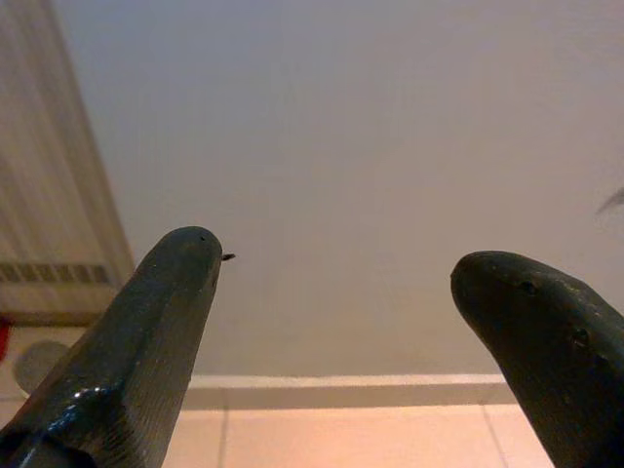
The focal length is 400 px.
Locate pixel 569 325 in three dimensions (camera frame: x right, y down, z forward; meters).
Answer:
(0.045, 0.017, 0.068)

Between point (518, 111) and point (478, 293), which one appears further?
point (518, 111)

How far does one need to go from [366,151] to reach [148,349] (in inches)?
15.83

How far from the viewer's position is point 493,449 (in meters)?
0.744

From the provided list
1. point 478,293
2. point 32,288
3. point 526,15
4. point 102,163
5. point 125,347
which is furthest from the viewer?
point 32,288

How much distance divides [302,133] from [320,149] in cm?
2.8

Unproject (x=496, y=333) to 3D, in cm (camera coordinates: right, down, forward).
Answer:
(4.1, 2.3, 8.8)

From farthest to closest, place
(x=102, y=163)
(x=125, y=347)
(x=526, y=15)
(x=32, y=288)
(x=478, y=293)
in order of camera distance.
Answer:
(x=32, y=288) → (x=102, y=163) → (x=526, y=15) → (x=478, y=293) → (x=125, y=347)

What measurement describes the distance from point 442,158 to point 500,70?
0.105 metres

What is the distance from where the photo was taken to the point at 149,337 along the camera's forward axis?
0.203ft

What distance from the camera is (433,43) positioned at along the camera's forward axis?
36.6cm

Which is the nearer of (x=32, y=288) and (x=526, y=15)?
(x=526, y=15)

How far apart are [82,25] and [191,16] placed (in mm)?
99

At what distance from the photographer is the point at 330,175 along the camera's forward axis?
0.457 meters

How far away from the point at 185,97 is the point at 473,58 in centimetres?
28.3

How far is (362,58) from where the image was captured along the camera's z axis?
0.374m

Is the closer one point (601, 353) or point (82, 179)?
point (601, 353)

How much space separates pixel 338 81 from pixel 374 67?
0.120ft

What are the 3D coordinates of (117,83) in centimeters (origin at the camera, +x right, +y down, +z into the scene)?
(-19.0, -14.3, 38.4)

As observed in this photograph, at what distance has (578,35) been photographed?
0.363m

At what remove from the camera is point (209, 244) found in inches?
3.67

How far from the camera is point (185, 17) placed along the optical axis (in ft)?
1.133

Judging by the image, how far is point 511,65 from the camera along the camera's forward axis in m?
0.381
